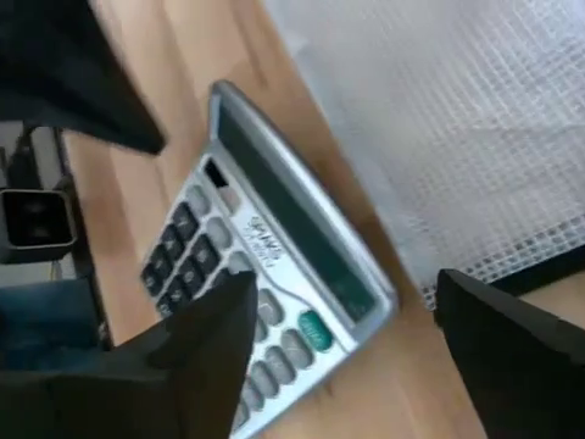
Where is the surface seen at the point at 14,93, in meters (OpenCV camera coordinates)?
(-0.114, -0.052, 0.168)

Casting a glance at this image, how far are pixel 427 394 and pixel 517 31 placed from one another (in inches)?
5.72

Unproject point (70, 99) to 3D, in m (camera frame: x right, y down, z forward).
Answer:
(-0.099, -0.054, 0.182)

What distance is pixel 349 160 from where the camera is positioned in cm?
17.9

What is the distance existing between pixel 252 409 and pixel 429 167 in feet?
0.456

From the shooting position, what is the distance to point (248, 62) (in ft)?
0.697

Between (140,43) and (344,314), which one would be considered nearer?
(344,314)

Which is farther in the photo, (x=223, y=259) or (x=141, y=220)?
(x=141, y=220)

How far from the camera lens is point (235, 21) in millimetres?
217

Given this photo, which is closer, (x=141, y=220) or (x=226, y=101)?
(x=226, y=101)

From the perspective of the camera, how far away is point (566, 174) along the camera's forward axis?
0.431ft

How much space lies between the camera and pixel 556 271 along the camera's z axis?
0.438 feet

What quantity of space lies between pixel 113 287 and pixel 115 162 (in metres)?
0.087

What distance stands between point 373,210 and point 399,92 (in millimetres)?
51

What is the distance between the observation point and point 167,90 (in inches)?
9.82

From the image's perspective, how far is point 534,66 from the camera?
0.137 m

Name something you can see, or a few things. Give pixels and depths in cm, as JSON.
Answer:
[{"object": "wooden table", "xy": [232, 61], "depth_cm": 21.9}]

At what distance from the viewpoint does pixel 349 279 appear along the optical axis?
0.476 ft
